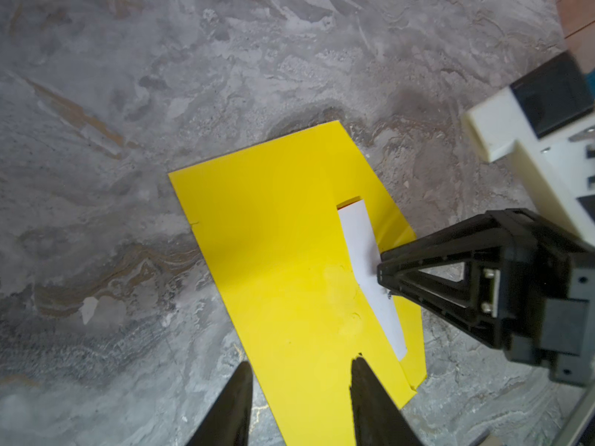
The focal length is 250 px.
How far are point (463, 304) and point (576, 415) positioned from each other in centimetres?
32.3

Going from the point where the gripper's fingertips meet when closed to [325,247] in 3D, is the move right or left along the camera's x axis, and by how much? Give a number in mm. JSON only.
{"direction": "right", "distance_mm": 20}

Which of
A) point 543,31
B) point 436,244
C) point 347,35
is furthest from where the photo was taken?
point 543,31

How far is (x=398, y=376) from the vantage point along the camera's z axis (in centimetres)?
19.8

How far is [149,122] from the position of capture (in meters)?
0.150

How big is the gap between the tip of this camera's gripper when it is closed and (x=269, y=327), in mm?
76

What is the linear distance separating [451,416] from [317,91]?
292 millimetres

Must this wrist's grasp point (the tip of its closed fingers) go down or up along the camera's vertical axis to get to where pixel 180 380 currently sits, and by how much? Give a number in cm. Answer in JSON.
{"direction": "down", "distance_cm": 3.3}

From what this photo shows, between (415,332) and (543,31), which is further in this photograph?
(543,31)

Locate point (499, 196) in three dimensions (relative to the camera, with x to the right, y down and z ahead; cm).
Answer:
(22.5, -2.7, 27.5)

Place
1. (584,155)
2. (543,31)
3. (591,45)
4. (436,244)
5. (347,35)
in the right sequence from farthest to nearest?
1. (591,45)
2. (543,31)
3. (347,35)
4. (436,244)
5. (584,155)

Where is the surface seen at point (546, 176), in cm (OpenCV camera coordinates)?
(12.6, -2.2, 12.4)

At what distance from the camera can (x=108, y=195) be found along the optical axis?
139 mm

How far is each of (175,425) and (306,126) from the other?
19.8 centimetres

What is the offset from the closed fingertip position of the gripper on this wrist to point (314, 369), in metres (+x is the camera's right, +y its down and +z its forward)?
(0.011, 0.043, 0.081)

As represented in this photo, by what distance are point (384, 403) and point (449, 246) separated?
116 millimetres

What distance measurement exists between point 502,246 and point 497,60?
10.93 inches

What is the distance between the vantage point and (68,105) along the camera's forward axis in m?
0.136

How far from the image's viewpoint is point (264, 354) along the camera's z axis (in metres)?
0.163

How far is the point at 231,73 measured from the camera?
6.74 inches

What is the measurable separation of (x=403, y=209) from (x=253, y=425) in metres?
0.191

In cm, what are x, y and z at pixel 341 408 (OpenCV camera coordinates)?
(3.2, 12.6, 17.8)

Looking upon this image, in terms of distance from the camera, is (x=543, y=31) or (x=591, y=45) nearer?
(x=543, y=31)

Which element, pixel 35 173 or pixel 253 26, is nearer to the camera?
pixel 35 173

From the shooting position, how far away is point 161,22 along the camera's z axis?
0.517 ft

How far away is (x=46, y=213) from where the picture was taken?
0.129 m

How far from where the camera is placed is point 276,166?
176 millimetres
